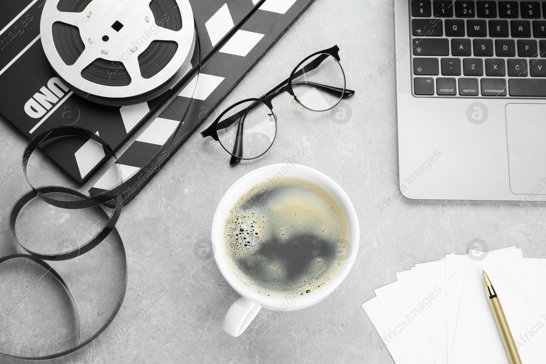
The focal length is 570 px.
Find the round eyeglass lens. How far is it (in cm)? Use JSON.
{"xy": [247, 130], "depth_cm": 50.5}
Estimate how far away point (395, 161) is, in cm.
50.1
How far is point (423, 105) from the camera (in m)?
0.494
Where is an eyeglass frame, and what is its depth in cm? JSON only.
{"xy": [277, 92], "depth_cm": 50.6}
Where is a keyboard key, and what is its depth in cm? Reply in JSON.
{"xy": [431, 46], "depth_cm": 49.6}
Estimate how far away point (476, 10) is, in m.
0.499
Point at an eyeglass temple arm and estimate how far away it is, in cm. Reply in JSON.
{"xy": [281, 90], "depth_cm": 50.7}
